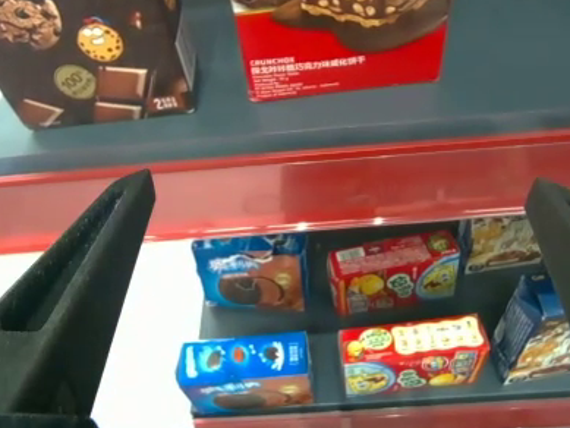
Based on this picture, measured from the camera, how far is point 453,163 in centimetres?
24.3

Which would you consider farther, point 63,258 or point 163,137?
point 163,137

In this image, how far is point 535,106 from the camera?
0.25 metres

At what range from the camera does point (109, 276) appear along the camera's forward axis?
0.10m

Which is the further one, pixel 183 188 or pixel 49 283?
pixel 183 188

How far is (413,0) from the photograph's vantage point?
0.24 m

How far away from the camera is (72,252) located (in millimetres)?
98

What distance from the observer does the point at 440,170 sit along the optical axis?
0.24 meters

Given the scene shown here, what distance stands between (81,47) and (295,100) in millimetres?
120

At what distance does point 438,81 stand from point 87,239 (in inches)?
9.12

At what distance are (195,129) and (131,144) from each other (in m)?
0.04

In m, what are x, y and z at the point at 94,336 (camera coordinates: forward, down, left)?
(0.095, 0.024, 0.037)

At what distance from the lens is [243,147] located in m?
0.26

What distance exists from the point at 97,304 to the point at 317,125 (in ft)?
0.60

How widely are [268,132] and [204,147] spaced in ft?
0.12

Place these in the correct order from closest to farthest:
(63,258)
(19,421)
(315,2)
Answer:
1. (19,421)
2. (63,258)
3. (315,2)

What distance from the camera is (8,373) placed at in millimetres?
74

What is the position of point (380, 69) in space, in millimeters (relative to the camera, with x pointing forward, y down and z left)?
(268, -81, -54)

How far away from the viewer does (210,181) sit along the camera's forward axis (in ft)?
0.84

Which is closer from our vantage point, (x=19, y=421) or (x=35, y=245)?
(x=19, y=421)

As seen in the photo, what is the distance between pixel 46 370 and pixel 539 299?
46.3cm

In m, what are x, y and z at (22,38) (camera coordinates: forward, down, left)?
(0.260, -0.094, 0.140)

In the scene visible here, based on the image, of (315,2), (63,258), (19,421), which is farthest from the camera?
(315,2)
